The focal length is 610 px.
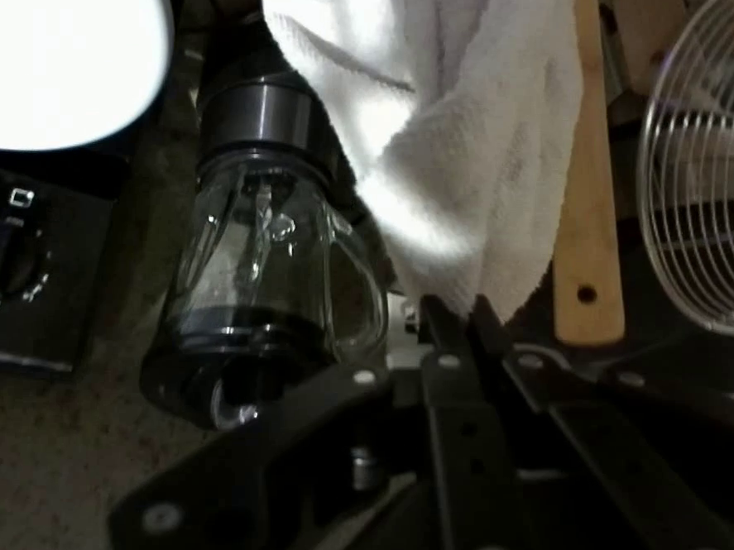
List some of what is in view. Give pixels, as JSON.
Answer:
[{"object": "towel", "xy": [470, 160]}]

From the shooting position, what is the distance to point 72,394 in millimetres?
509

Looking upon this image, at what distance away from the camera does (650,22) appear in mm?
255

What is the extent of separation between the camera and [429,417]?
102 millimetres

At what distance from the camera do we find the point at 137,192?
590 millimetres

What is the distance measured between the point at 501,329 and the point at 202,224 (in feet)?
1.21

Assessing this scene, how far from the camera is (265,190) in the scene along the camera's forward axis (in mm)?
474

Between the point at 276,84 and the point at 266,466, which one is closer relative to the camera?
the point at 266,466

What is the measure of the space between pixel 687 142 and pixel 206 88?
0.38 metres

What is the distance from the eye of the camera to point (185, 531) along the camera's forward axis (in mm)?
82

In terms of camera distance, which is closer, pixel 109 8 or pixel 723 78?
pixel 723 78

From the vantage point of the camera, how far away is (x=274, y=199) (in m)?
0.47

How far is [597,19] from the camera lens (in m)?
0.27

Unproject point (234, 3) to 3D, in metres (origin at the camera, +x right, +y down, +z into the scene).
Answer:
(-0.114, -0.233, 0.514)

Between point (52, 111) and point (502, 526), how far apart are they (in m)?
0.47

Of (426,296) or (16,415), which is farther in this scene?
(16,415)

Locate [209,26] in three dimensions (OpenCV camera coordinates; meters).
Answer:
(-0.141, -0.223, 0.535)

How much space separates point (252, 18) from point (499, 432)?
487mm
